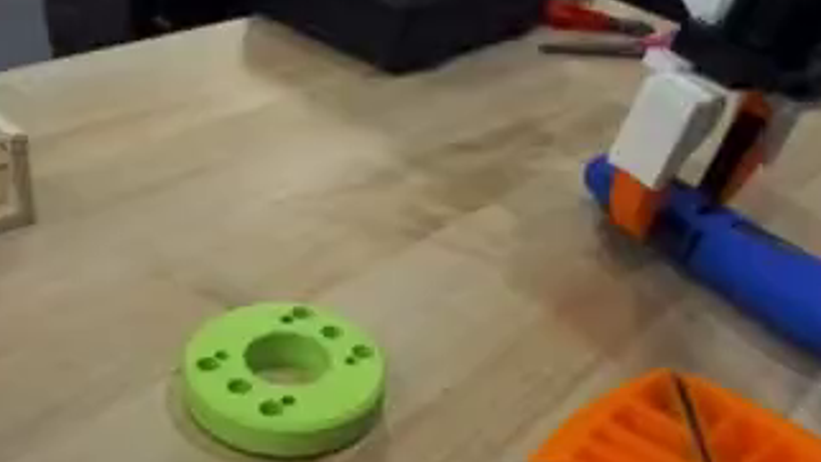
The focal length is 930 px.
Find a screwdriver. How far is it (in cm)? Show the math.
Pixel: (771, 279)
Edge pixels: (756, 317), (798, 247)
Span in pixels = sqrt((798 - 756)^2 + (317 - 247)^2) = 82 px
Actual span ≈ 4.5 cm
Distance = focal length * actual span / span in pixels = 930 * 4.5 / 82 = 51.0 cm
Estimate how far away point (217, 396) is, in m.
0.382
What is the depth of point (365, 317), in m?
0.477
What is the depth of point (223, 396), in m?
0.382
